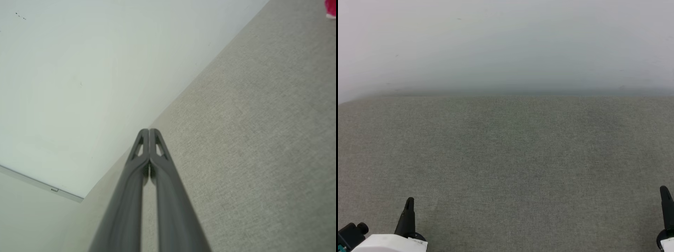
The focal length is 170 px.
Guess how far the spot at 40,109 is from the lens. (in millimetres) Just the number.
639
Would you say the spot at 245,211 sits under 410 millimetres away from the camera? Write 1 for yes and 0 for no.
1
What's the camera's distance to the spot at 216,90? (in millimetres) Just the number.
311
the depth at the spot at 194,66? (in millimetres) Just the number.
602
